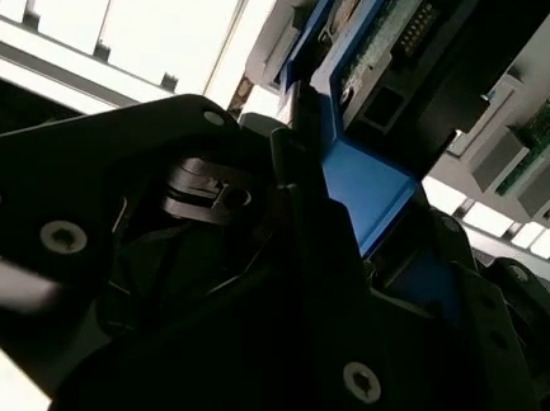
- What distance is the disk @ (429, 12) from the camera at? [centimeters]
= 10.9
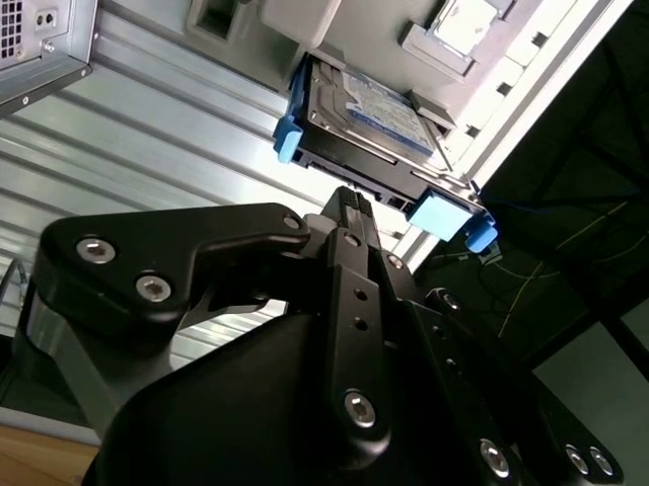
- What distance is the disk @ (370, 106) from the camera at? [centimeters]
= 23.7
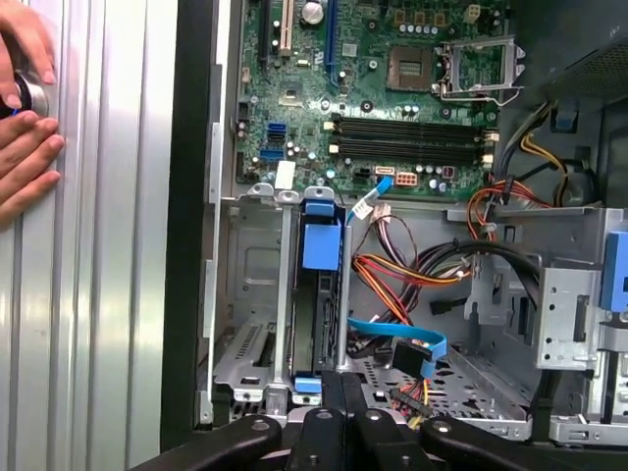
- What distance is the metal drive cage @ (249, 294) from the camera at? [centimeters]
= 38.6
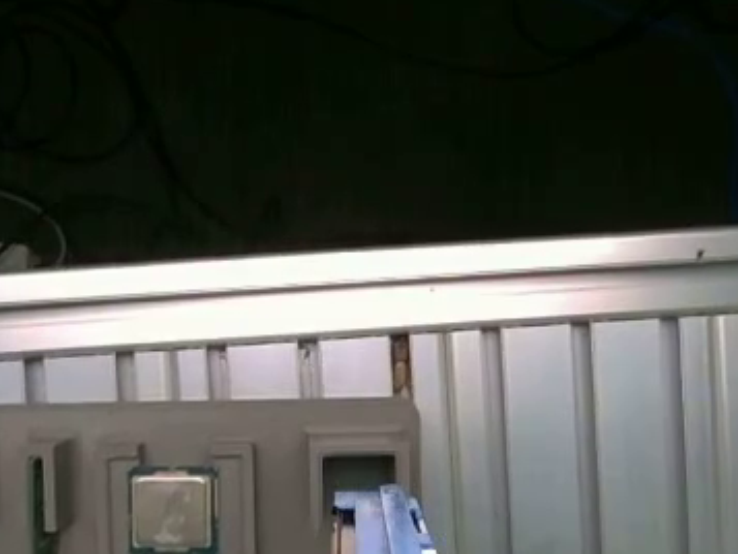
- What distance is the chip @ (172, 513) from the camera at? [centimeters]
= 32.7
